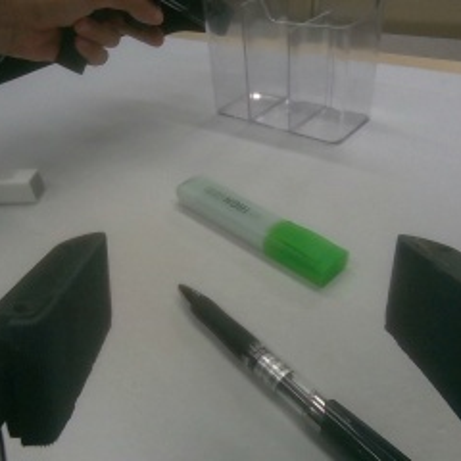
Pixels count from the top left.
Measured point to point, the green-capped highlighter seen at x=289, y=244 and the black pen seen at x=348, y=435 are 4 inches apart.
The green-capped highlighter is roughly 1 inch across.
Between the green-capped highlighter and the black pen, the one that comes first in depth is the black pen.
